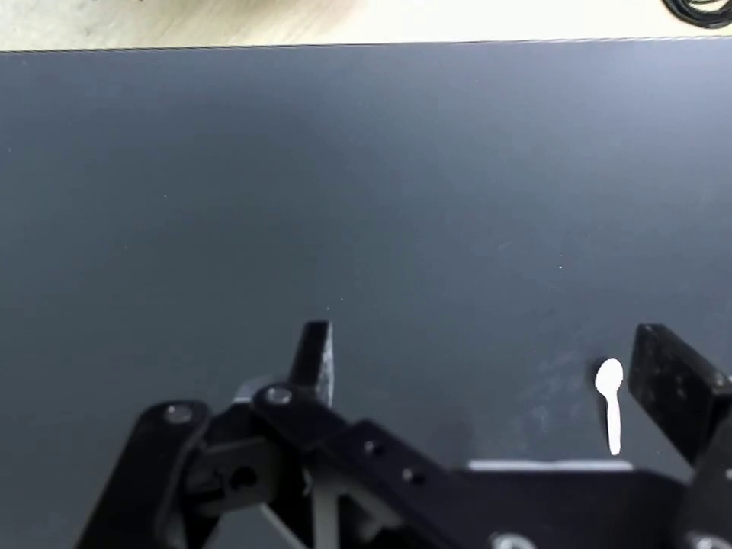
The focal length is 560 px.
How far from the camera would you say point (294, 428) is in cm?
10.6

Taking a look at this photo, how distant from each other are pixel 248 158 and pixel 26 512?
0.41 m

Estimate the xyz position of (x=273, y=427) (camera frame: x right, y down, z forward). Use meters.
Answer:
(-0.018, 0.029, 0.107)

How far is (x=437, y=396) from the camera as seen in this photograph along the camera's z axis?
59.3 centimetres

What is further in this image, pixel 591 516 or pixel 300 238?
pixel 300 238

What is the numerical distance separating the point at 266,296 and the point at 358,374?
0.13m

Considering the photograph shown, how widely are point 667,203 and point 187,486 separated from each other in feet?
1.95

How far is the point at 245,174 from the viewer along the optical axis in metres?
0.49

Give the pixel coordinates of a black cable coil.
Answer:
[708, 8]

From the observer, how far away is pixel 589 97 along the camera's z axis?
520mm

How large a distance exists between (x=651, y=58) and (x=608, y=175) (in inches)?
4.43

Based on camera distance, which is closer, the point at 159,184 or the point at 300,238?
the point at 159,184

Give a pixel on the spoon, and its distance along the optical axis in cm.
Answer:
(609, 397), 62.9 cm

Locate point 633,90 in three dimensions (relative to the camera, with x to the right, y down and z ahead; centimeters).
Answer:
(25.3, -17.5, 52.5)

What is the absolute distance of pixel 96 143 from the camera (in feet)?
1.51

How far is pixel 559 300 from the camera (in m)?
0.58

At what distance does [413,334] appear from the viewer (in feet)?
1.85

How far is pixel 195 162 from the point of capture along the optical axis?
477 mm

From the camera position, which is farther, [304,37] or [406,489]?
[304,37]
